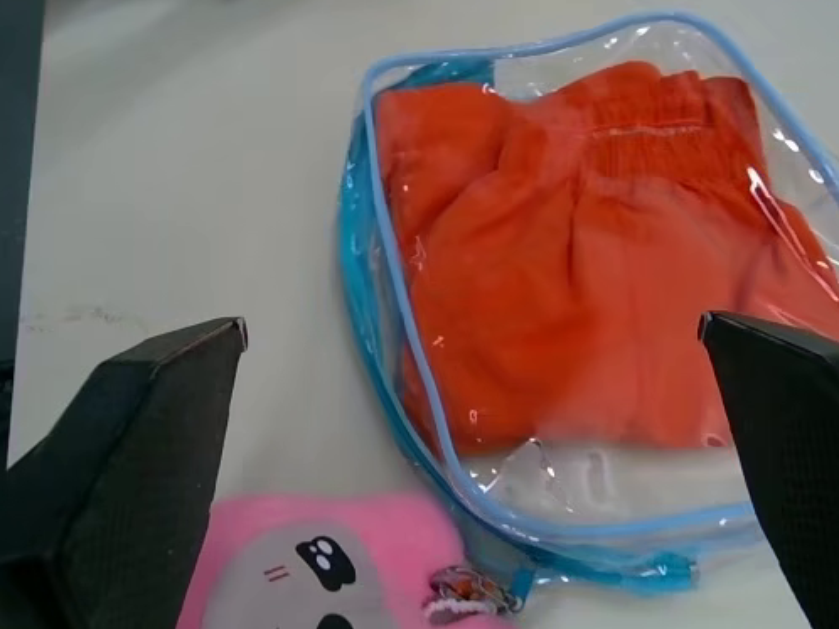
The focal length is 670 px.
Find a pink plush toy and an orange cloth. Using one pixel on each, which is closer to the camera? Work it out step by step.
Pink plush toy: pixel (310, 589), depth: about 15.7 cm
Orange cloth: pixel (571, 225), depth: about 26.4 cm
Compare the depths: 15.7 < 26.4
Answer: pink plush toy
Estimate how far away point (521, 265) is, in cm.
25.5
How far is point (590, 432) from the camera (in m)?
0.23
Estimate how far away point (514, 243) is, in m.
0.26
